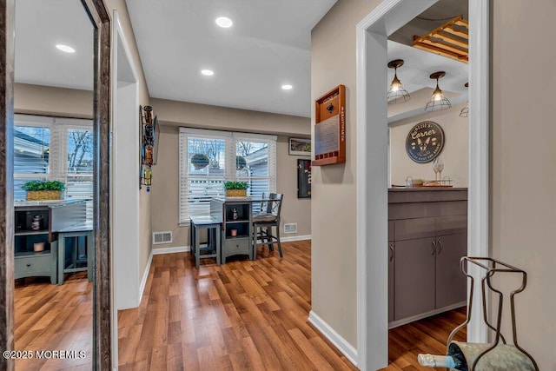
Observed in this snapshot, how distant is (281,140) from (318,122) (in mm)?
3145

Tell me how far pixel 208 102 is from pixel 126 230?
2.52 metres

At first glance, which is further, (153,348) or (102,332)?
(153,348)

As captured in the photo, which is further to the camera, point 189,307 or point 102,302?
point 189,307

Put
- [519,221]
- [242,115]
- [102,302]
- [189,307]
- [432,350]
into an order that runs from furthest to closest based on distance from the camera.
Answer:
[242,115] > [189,307] > [432,350] > [102,302] > [519,221]

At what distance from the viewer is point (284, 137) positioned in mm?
5195

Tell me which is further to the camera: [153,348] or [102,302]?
[153,348]

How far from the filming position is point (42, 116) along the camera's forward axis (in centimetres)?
78

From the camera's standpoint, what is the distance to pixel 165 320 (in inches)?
85.1

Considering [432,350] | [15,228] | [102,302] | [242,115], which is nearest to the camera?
[15,228]

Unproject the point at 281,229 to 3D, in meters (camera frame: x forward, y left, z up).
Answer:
(5.16, -0.08, -0.91)

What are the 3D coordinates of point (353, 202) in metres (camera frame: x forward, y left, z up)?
(1.68, -0.51, -0.12)

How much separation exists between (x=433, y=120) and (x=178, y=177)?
4331 millimetres

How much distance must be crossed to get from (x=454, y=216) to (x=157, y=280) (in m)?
3.28

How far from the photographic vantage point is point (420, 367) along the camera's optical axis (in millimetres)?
1604

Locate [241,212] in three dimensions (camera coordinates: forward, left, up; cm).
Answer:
(407, 60, -44)

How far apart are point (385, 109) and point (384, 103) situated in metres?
0.04

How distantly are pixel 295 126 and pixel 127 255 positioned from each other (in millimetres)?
3627

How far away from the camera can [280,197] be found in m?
4.12

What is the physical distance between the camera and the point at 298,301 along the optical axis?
2521 mm

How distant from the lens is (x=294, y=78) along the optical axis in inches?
126

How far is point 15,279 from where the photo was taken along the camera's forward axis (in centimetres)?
64

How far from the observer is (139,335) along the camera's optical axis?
1943 mm
